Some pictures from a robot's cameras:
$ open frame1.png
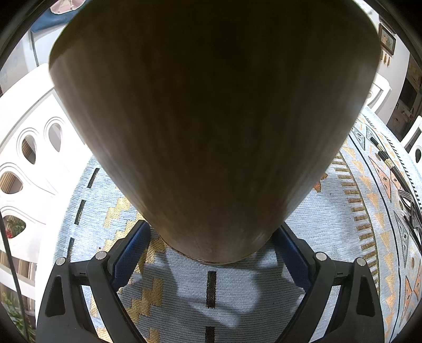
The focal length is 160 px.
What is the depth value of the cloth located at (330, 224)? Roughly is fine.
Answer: about 10cm
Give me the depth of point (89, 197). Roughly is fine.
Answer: about 12cm
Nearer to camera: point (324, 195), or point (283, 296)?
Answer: point (283, 296)
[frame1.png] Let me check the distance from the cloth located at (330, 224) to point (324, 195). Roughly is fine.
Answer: about 3cm
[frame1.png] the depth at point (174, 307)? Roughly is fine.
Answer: about 7cm
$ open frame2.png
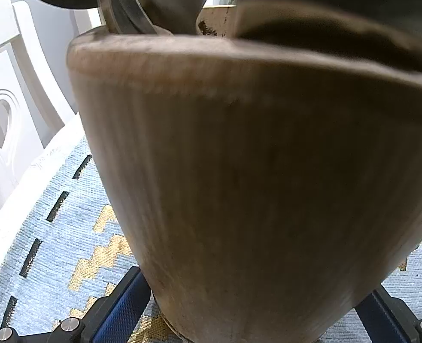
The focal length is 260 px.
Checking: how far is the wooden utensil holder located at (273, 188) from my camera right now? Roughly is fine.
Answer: about 4cm
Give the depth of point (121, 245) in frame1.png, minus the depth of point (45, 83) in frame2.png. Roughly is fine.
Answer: -20cm
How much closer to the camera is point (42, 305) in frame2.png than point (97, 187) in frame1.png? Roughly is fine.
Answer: 2cm
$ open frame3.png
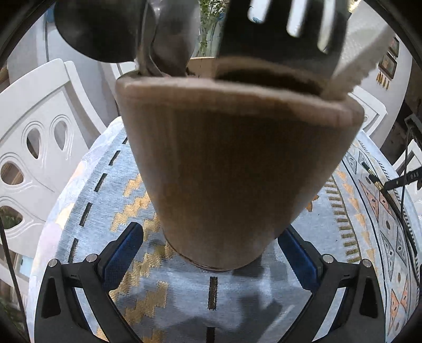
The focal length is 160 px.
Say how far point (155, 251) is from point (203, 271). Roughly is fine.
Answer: about 4cm
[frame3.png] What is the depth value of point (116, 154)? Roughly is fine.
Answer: about 19cm
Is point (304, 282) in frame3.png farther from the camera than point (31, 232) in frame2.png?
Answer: nope
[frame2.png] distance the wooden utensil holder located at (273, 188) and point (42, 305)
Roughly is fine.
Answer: about 14cm
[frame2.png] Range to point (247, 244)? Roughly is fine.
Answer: about 5cm
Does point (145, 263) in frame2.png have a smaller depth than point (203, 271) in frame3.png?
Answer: yep
